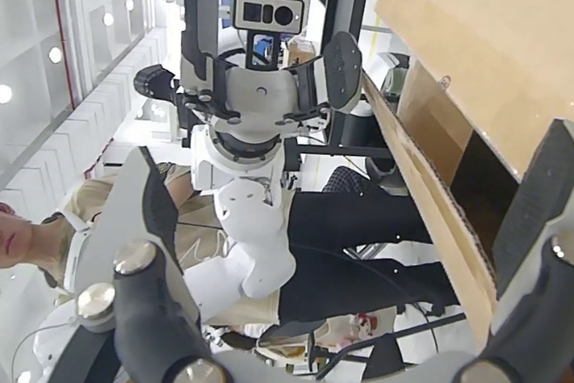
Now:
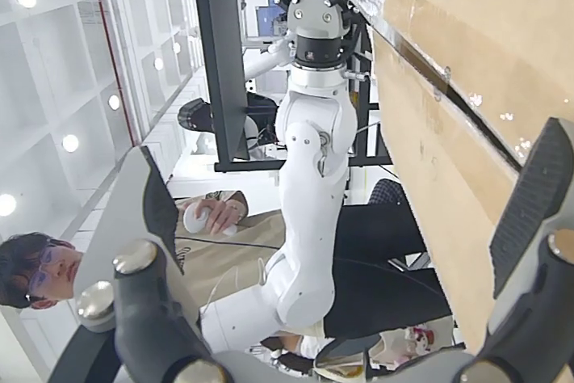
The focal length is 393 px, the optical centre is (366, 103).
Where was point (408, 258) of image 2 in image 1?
[365, 247]
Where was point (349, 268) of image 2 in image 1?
[305, 254]
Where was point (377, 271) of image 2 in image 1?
[333, 259]
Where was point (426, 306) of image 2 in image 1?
[380, 295]
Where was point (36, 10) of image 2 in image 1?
out of view
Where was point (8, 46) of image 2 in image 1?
out of view
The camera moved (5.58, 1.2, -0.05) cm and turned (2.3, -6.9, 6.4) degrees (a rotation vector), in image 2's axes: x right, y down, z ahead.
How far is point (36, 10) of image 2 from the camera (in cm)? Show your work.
Match in image 1: out of view, so can't triangulate
Depth ~ 390.0 cm
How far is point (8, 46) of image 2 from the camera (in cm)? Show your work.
Match in image 1: out of view, so can't triangulate
Depth ~ 364.5 cm
